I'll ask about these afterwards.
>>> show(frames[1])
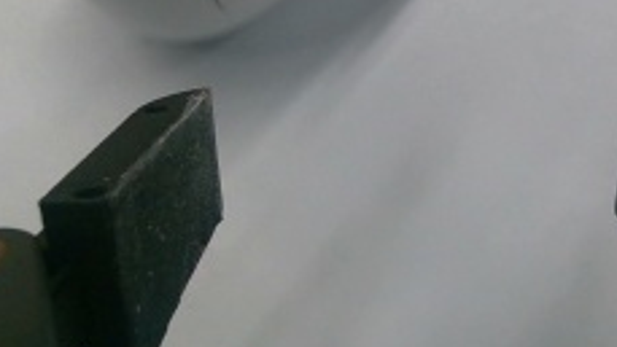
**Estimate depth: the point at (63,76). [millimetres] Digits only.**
205

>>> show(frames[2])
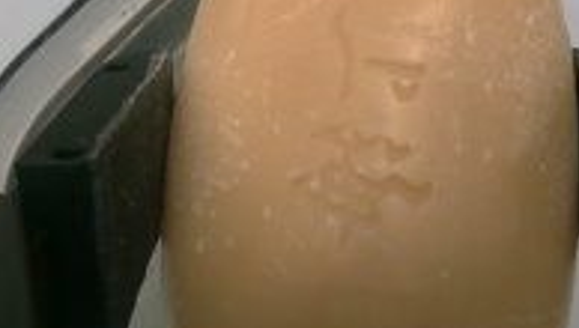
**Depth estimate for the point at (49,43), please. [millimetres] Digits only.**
135

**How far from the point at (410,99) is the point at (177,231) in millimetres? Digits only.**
36

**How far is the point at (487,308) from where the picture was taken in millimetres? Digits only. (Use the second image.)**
80

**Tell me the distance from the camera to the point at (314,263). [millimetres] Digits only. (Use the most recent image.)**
80

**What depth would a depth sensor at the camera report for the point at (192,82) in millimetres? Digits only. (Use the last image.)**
93

